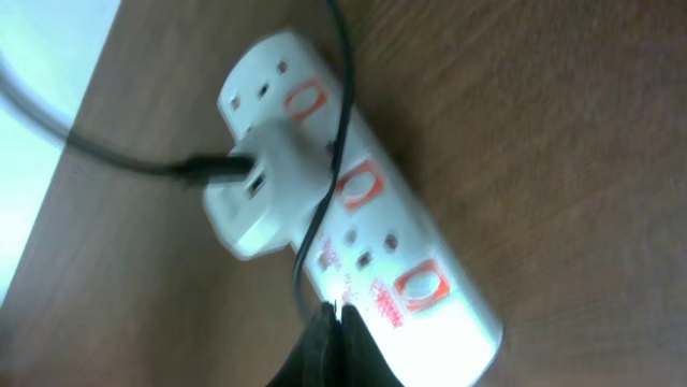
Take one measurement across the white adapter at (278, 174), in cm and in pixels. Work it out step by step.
Actual span ≈ 6.8 cm
Opposite edges: (222, 241), (310, 137)
Span in the image = sqrt((310 - 222)^2 + (241 - 137)^2) = 136 px
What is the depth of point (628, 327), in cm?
13.3
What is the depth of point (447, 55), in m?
0.165
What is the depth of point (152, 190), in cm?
32.7
